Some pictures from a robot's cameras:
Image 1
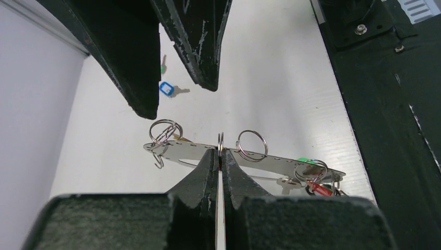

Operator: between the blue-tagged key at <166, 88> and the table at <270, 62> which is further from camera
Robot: blue-tagged key
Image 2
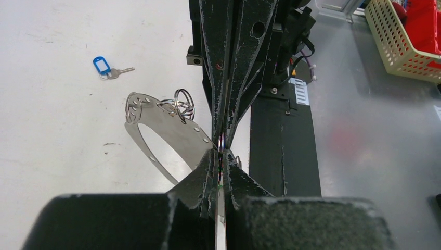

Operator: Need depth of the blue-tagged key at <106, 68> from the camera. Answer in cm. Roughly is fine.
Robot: 43
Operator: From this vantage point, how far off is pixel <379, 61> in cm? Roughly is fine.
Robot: 61
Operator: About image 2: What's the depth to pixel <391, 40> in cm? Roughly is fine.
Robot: 58
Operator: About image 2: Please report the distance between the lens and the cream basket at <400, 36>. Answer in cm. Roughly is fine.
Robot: 55
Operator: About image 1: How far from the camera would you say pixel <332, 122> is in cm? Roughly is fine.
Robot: 29
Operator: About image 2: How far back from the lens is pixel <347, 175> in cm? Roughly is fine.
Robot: 41
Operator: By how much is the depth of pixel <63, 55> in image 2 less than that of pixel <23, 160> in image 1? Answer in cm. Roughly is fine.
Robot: 13
